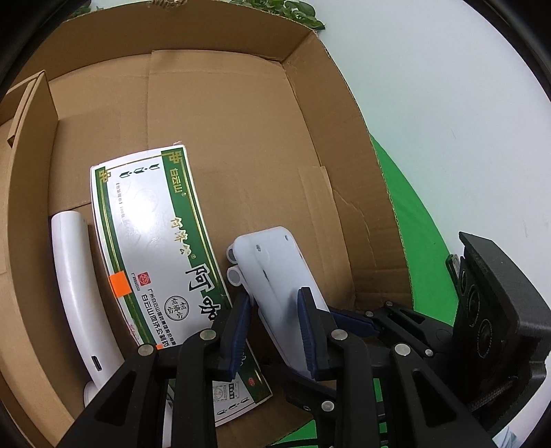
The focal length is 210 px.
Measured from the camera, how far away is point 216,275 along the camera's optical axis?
11.3 cm

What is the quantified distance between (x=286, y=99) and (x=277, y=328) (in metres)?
0.23

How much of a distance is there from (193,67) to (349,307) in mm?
301

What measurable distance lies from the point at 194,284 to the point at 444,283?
49.2 cm

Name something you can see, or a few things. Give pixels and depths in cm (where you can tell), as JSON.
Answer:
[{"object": "cardboard divider", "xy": [27, 172]}, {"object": "green-and-white medicine carton", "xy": [155, 247], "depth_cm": 9.7}]

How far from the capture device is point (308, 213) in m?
0.19

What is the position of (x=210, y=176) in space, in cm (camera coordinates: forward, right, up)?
(15.2, -4.9, 4.6)

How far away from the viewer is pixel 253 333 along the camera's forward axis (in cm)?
14.9

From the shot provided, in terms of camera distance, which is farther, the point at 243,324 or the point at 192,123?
the point at 192,123

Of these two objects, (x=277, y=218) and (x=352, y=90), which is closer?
(x=277, y=218)

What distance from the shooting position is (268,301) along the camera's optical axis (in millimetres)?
117

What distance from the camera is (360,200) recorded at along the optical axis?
187mm

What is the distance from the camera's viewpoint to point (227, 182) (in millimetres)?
158

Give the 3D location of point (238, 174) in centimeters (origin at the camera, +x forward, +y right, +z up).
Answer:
(16.4, -3.0, 5.1)

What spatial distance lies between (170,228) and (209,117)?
11.3 centimetres

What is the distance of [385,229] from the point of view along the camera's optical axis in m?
0.17

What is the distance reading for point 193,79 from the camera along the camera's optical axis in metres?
0.15

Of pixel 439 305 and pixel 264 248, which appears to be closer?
pixel 264 248
